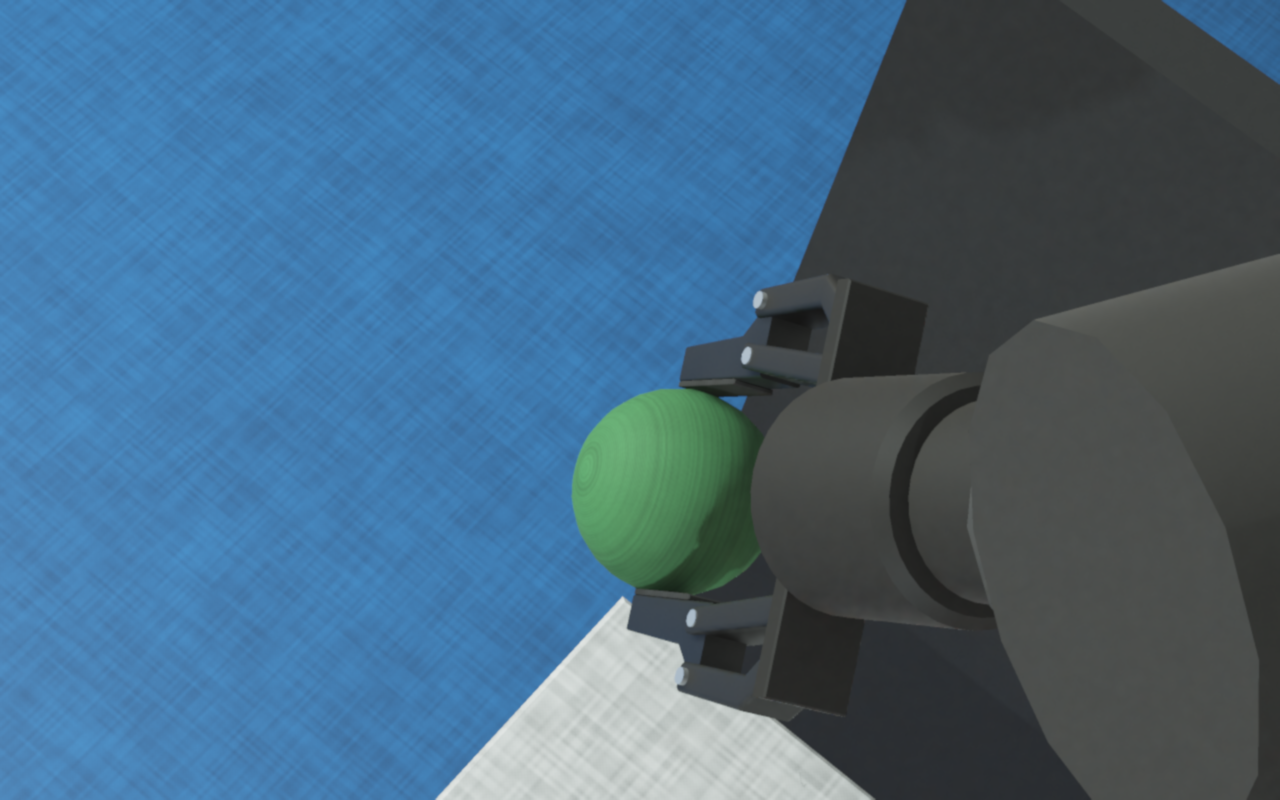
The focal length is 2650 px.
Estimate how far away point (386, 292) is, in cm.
173.1
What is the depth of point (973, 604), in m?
0.590
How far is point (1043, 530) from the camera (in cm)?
48.8
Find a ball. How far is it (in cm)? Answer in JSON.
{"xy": [669, 491], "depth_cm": 69.7}
